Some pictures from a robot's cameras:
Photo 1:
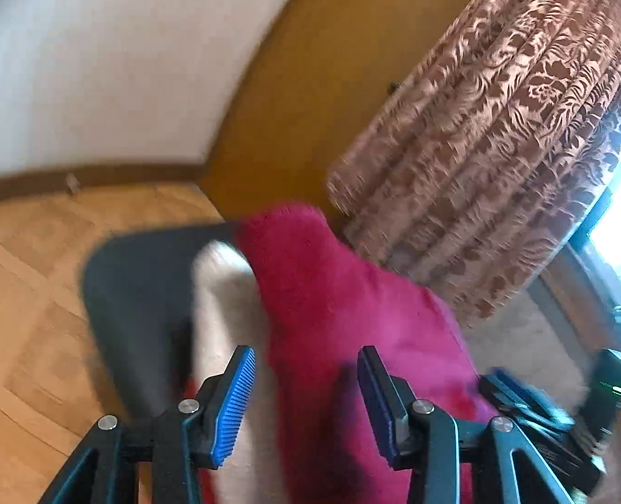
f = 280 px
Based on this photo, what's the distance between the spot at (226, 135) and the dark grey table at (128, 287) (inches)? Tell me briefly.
Estimated: 47.7 inches.
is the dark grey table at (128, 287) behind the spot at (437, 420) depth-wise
yes
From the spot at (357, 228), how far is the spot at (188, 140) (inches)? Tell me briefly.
Somewhere around 37.5 inches.
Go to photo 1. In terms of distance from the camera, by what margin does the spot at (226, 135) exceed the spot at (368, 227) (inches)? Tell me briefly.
Just about 24.7 inches.
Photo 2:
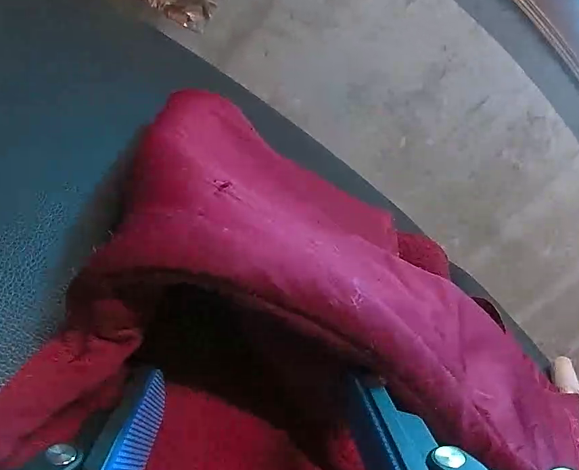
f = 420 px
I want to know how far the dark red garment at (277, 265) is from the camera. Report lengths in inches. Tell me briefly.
Estimated at 4.4 inches.
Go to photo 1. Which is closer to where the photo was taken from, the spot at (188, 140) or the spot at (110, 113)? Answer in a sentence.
The spot at (110, 113) sits closer.
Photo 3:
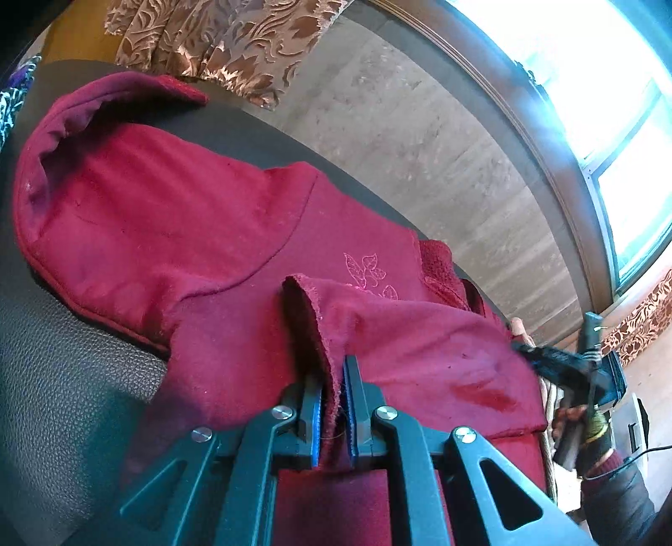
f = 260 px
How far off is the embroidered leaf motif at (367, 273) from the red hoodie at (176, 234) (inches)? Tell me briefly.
Approximately 4.9 inches.
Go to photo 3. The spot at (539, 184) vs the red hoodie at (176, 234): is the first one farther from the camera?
yes
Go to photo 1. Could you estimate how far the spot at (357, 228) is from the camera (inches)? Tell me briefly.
About 30.0 inches.
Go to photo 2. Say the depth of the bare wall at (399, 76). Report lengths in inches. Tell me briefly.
Roughly 22.0 inches from the viewpoint.
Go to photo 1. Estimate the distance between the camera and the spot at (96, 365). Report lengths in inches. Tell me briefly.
Around 22.9 inches.
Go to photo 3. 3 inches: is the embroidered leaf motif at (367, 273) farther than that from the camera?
yes
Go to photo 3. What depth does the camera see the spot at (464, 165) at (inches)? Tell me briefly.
18.6 inches from the camera.
